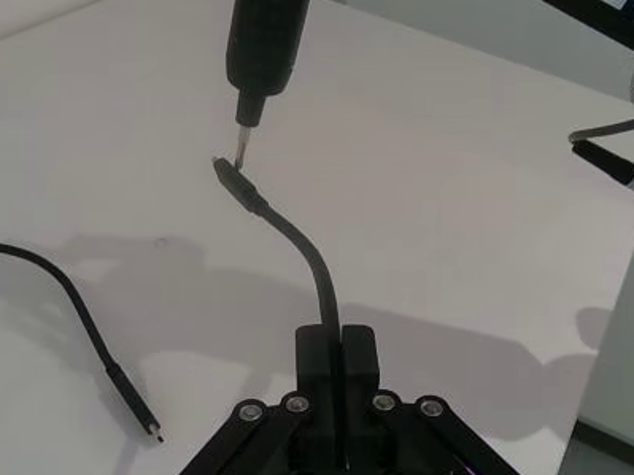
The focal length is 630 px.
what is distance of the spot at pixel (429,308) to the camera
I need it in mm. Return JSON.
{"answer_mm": 355}
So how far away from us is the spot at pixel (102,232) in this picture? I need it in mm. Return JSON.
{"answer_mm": 372}
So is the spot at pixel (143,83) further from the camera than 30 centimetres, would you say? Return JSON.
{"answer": true}
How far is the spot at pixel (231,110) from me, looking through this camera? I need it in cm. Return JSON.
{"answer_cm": 49.8}
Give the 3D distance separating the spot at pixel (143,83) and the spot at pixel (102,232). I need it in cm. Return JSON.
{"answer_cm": 18.8}
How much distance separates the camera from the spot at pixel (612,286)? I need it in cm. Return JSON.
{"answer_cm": 39.3}
